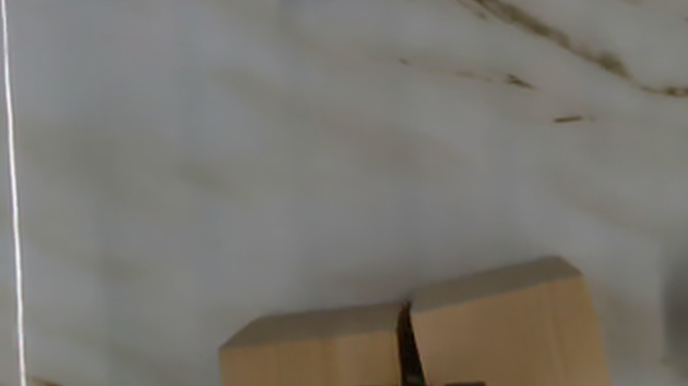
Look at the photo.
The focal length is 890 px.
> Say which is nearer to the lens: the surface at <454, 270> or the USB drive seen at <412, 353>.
the USB drive seen at <412, 353>
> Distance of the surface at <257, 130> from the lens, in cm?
35.5 cm
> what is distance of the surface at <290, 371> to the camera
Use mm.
294 mm
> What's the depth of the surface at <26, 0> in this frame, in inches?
14.3 in
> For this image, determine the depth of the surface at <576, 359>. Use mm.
287 mm
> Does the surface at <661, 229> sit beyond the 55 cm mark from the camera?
no
